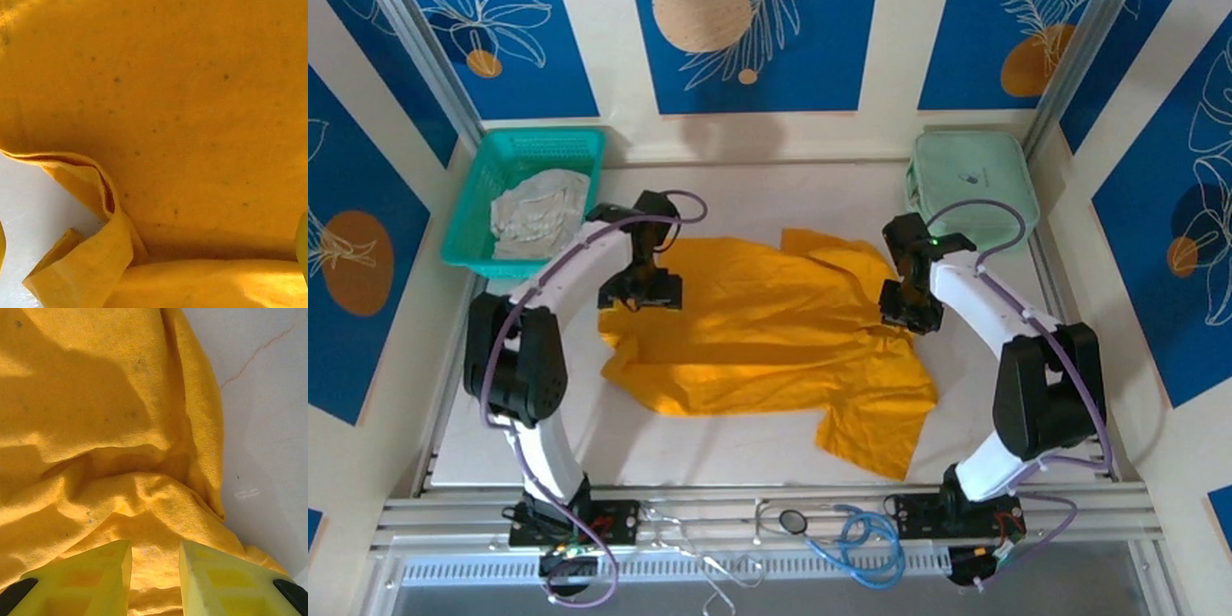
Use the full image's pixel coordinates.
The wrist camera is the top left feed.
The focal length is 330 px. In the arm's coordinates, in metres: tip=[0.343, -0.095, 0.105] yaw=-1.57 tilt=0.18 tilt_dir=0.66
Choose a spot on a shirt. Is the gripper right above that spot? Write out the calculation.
Shirt: pixel (210, 58)
Going straight down, the gripper lands at: (166, 126)
Gap right in the picture: about 0.021 m
Gap up in the picture: about 0.036 m
Picture right, in the arm's axes = (cos(yaw), sin(yaw)) = (cos(-1.57), sin(-1.57)) = (0.001, -1.000)
Picture up, in the arm's axes = (-sin(yaw), cos(yaw)) = (1.000, 0.001)
Move = gap right * picture right + gap up * picture up = 0.021 * (0.001, -1.000) + 0.036 * (1.000, 0.001) = (0.036, -0.021) m
Target = tip + move = (0.343, -0.095) + (0.036, -0.021) = (0.379, -0.116) m
Distance to move = sqrt(0.036^2 + (-0.021)^2) = 0.042 m
Lined up (within 0.02 m)? 0.042 >= 0.02, so no
